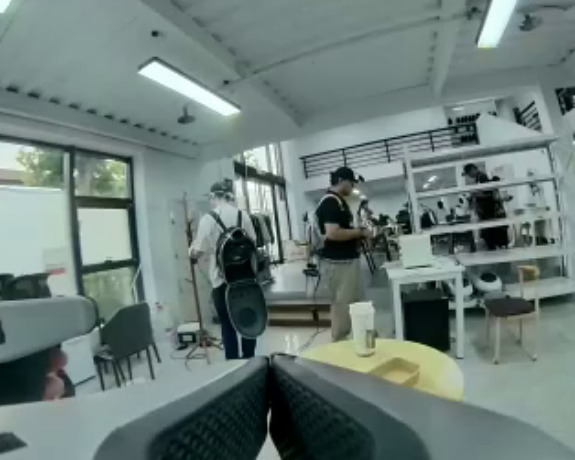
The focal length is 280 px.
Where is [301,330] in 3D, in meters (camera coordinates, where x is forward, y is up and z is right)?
(3.382, -1.273, 0.179)

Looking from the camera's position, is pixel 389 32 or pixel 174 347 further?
pixel 174 347

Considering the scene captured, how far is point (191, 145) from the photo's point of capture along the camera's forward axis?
4230 millimetres

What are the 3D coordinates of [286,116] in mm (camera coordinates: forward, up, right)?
(3401, 1475, -4)

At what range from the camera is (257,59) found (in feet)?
7.843

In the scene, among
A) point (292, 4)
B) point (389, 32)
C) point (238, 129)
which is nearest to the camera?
point (292, 4)

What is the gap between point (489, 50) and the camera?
2.381 m

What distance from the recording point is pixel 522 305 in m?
1.769

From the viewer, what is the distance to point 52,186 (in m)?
2.516

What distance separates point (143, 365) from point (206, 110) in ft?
10.142

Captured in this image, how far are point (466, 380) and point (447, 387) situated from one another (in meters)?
1.459

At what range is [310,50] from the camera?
2.318m

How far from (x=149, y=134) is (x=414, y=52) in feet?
11.396

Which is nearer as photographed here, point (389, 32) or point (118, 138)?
point (389, 32)

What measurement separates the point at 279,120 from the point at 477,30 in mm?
2780

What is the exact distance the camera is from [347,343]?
1.109 meters

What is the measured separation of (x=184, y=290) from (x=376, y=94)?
12.153 feet

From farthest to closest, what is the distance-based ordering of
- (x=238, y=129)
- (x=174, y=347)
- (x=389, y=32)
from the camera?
1. (x=238, y=129)
2. (x=174, y=347)
3. (x=389, y=32)

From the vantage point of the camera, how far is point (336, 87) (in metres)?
3.143

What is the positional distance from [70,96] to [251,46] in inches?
76.52

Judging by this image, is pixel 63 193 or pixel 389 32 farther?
pixel 63 193

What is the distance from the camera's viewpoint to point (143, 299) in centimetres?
354.5

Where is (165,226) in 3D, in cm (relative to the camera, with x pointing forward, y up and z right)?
(373.8, 4.2, -174.9)
